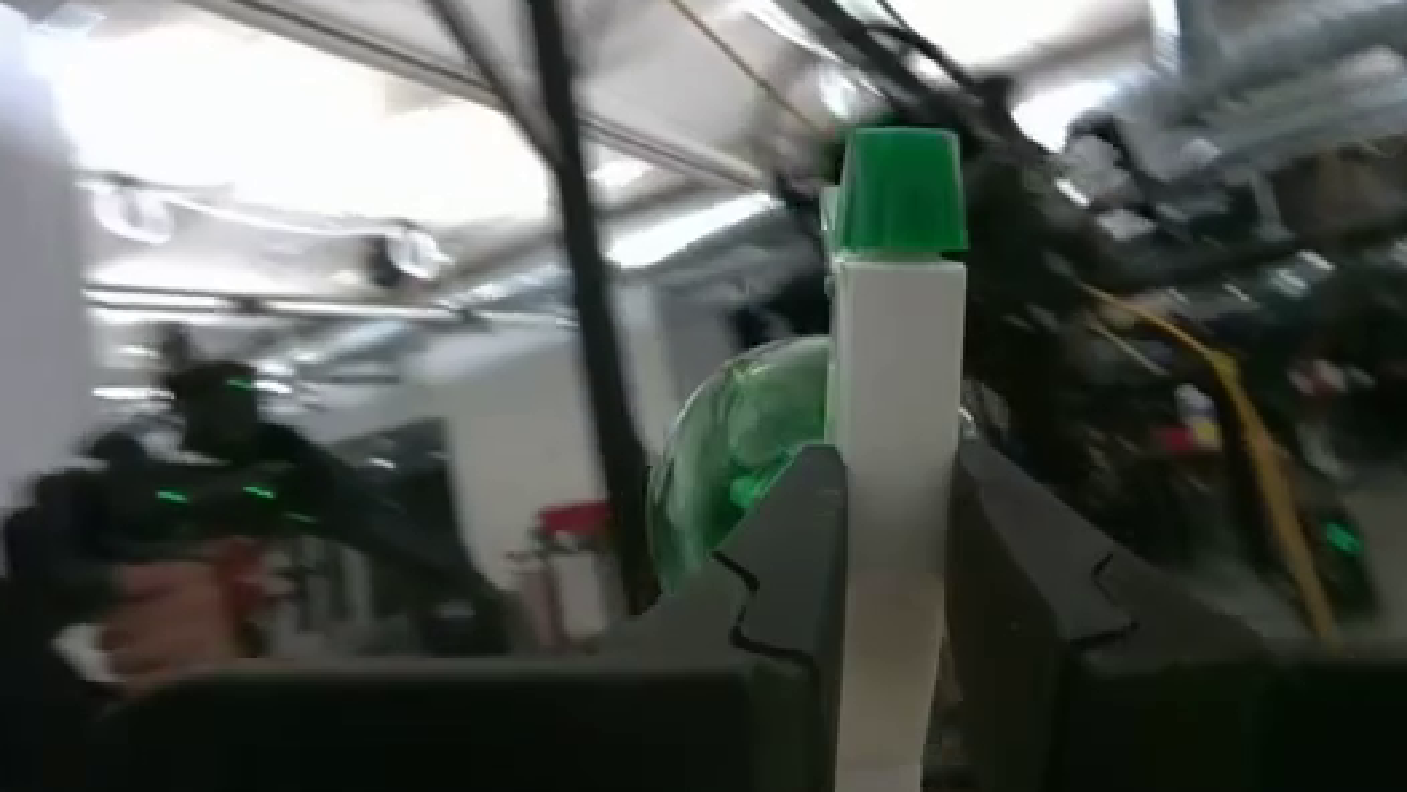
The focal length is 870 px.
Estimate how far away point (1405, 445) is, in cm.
602.8
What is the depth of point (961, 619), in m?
0.088
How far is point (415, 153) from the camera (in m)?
3.995
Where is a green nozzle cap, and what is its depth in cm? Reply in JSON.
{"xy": [900, 207], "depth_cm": 10.1}
